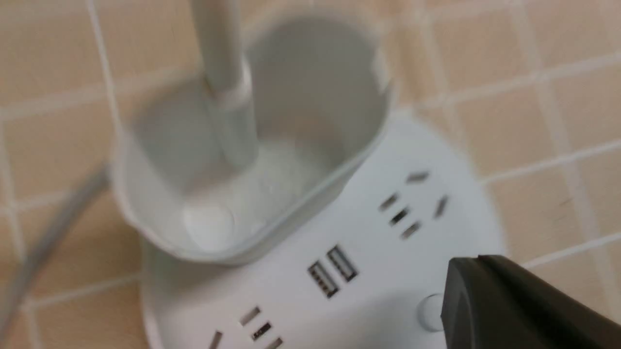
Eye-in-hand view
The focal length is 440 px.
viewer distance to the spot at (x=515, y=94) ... 0.195 metres
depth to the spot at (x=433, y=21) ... 0.198 metres
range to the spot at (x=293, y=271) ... 0.147 metres
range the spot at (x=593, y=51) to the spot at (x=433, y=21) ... 0.076 metres
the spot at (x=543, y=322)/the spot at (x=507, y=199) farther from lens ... the spot at (x=507, y=199)
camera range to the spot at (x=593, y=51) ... 0.201 metres
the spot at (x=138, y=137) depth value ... 0.097 metres
